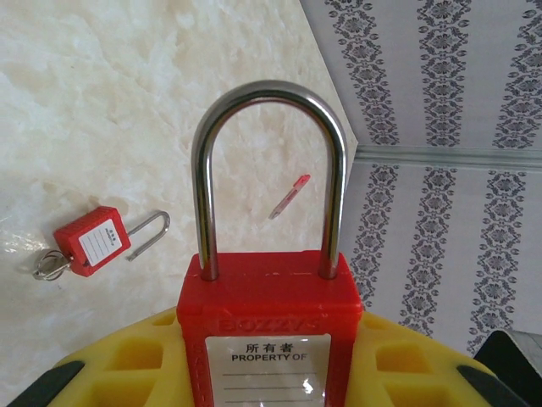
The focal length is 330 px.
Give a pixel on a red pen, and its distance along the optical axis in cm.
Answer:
[290, 196], 57.1 cm

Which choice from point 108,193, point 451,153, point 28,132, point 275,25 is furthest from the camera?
point 451,153

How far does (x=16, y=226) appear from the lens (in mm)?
228

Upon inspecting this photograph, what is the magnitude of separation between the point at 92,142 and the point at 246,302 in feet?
0.824

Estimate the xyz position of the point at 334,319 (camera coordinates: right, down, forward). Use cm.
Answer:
(1.4, 2.3, 6.9)

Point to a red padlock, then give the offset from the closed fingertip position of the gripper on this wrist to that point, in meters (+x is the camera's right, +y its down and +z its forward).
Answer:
(269, 292), offset (0.000, -0.016, -0.023)

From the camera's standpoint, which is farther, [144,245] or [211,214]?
[144,245]

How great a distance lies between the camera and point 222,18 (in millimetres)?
379

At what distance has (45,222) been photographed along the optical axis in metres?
0.244

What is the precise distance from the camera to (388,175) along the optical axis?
2.858 feet

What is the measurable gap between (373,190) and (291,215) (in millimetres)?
369

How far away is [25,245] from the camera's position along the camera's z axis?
234 mm

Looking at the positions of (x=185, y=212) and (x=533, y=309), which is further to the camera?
(x=533, y=309)

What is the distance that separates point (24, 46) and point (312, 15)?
1.527 feet

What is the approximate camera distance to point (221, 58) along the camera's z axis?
386 millimetres

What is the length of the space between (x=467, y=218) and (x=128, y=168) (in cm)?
74.0

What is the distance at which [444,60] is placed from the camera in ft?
1.872

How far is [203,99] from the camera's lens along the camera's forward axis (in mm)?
371

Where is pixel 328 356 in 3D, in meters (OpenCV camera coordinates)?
(0.014, 0.033, 0.073)
